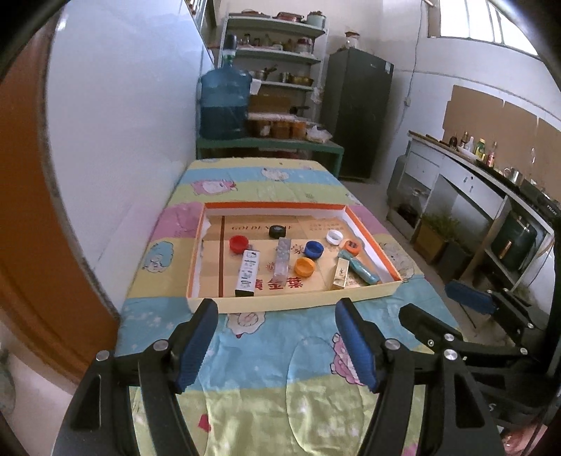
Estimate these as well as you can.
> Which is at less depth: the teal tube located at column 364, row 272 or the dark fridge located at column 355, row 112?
The teal tube
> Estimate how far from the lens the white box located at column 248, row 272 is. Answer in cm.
Approx. 29 cm
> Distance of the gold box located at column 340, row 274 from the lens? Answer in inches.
Approx. 12 in
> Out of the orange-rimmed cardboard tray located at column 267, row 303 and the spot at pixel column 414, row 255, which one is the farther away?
The spot at pixel column 414, row 255
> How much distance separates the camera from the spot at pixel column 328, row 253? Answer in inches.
Approx. 14 in
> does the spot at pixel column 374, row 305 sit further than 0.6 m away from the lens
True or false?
False
